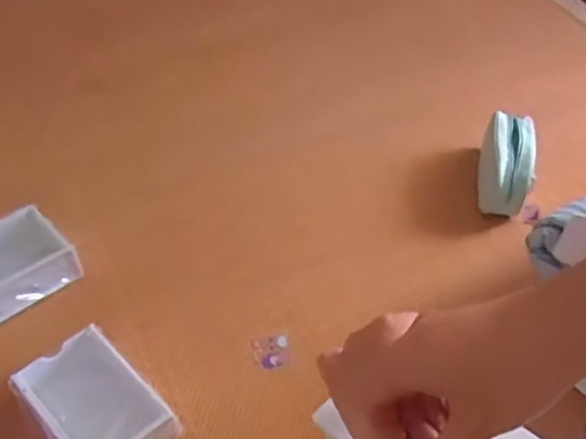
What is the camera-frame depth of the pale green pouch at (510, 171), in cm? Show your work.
Edge pixels: (512, 114), (501, 217)
Real size across the view ≈ 17.4 cm
Size in pixels = √((512 − 501)² + (217 − 114)²) = 104 px
Focal length ≈ 660 px
Distance from the camera = focal length × real size ÷ size in pixels = 660 × 17.4 ÷ 104 = 110.4 cm
